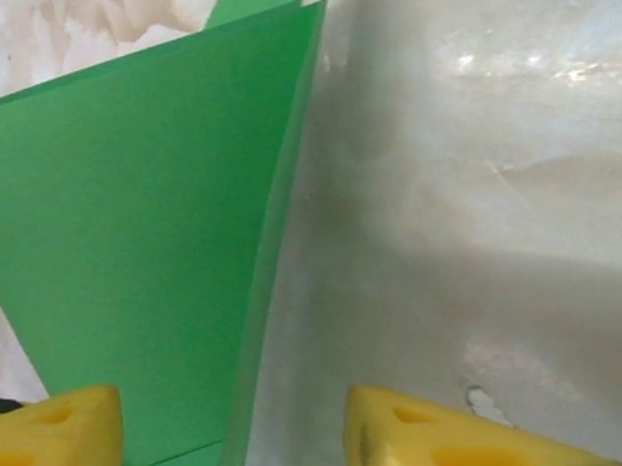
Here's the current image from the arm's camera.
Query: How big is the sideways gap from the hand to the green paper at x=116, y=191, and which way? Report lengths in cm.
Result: Left by 2.2 cm.
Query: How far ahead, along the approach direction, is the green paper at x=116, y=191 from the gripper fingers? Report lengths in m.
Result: 0.032 m.
